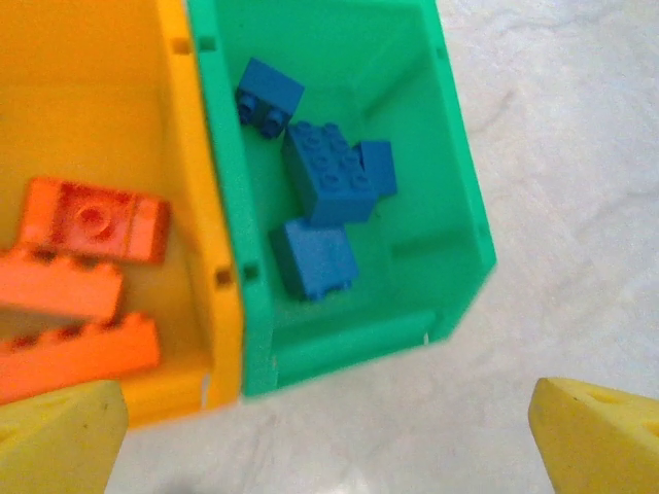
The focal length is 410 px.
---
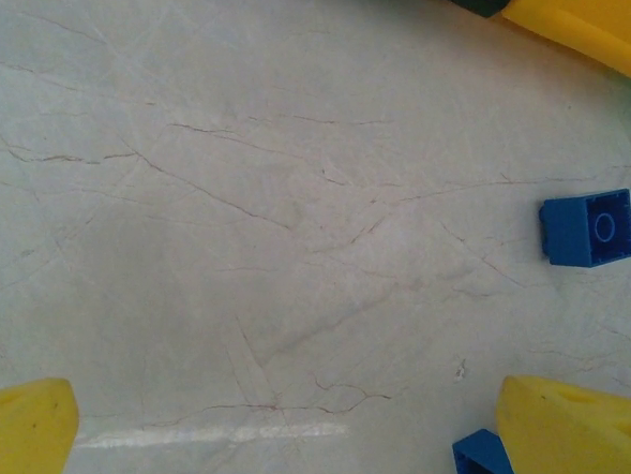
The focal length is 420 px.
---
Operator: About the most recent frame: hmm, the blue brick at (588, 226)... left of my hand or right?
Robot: right
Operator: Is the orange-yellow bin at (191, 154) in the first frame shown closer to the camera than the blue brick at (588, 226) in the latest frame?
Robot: yes
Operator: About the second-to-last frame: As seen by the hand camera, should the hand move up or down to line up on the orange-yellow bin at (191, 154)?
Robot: up
